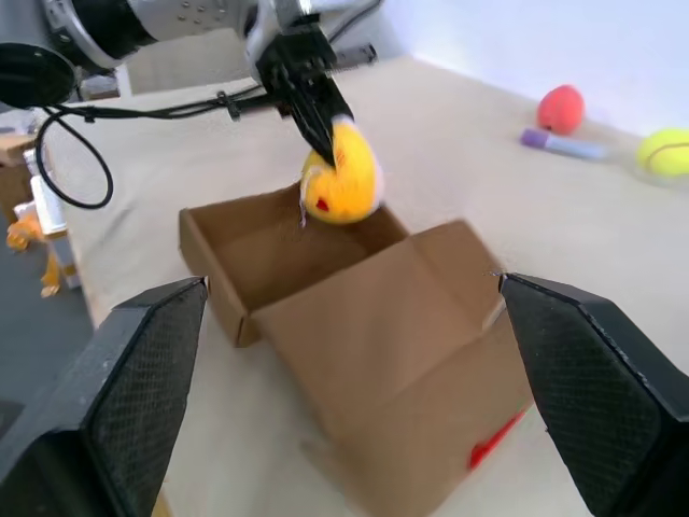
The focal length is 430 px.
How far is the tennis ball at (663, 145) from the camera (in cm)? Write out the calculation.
Real size ≈ 5.5 cm
Edges: (663, 130), (663, 175)
Size in pixels = 175 − 130 = 45 px
Distance = focal length × real size ÷ size in pixels = 430 × 5.5 ÷ 45 = 52.6 cm
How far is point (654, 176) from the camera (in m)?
0.544
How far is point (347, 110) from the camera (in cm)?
29.3
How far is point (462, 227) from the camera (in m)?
0.305
